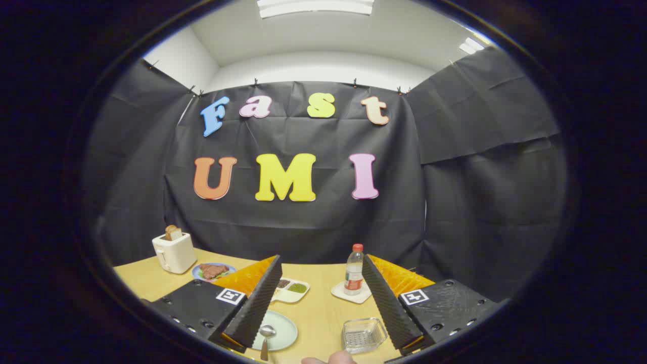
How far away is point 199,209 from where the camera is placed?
2.432ft

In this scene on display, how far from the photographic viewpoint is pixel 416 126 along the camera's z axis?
949 mm

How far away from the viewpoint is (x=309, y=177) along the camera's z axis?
886 millimetres

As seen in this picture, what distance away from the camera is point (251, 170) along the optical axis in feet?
2.728

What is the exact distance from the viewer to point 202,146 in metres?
0.773

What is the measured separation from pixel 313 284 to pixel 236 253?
0.537 m

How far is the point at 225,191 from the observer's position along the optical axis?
2.597 ft

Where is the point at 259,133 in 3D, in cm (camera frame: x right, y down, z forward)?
(-40.3, -34.5, 84.6)

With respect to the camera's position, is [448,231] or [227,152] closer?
[448,231]

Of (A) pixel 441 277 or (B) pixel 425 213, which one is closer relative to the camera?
(A) pixel 441 277

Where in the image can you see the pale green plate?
(280,328)

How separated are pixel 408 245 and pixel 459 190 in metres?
0.489

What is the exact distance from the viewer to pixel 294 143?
87.9 cm

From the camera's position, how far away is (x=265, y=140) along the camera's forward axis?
850 millimetres

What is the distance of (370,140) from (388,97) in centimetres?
47.3

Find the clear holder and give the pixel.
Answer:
[363, 334]

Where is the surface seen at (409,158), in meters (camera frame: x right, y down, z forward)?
(0.505, -0.192, 0.918)

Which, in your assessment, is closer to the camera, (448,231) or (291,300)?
(291,300)

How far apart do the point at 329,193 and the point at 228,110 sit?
0.913 meters
